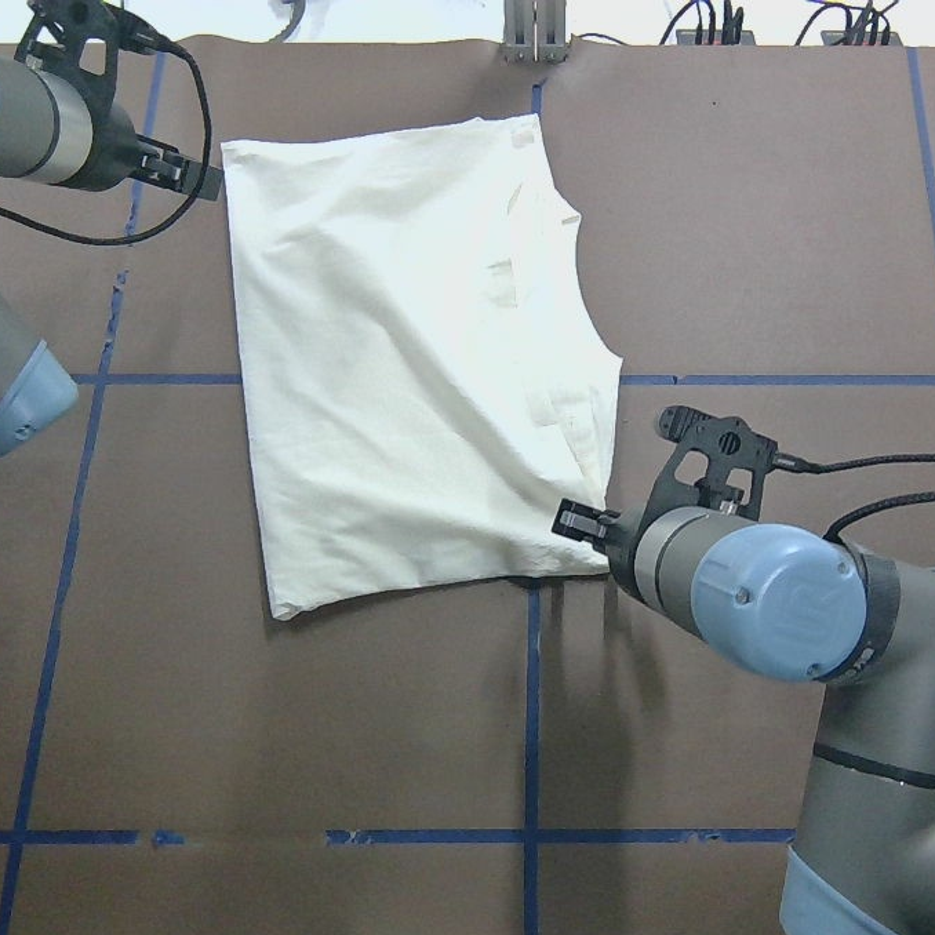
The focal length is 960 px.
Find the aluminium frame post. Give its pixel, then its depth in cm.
(533, 31), 99.0 cm
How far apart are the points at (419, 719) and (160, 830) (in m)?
0.216
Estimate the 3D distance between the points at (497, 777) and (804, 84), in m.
0.776
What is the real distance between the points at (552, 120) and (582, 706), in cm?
60.1
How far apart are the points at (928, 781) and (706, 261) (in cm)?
57.7
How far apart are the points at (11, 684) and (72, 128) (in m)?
0.444
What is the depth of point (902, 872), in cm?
50.1
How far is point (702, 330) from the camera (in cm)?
92.3
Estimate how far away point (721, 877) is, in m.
0.749
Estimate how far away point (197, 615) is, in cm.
81.7
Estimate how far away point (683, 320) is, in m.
0.927
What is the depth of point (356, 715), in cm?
78.9
